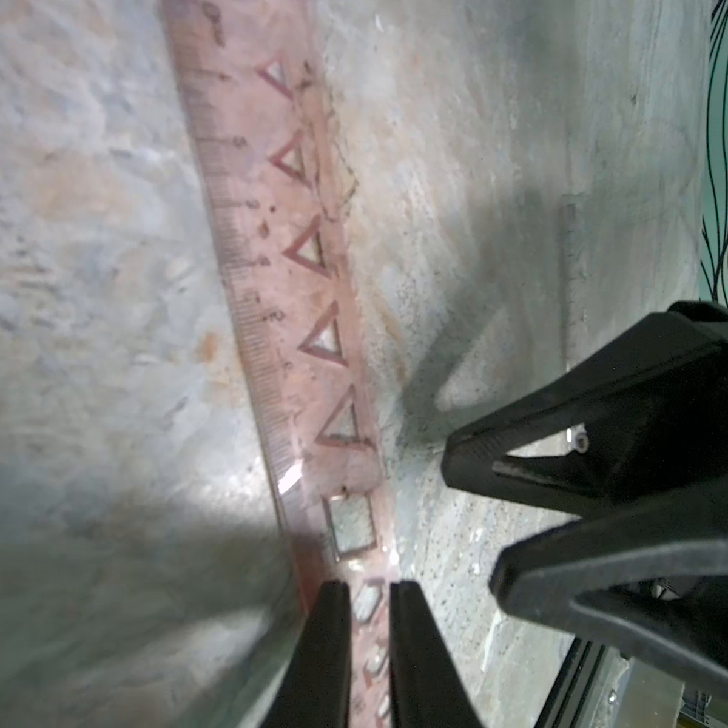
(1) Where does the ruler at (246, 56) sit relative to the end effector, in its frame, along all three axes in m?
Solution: left: 0.023; up: 0.103; forward: 0.031
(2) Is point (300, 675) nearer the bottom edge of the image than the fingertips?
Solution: yes
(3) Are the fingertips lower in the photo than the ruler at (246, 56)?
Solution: yes
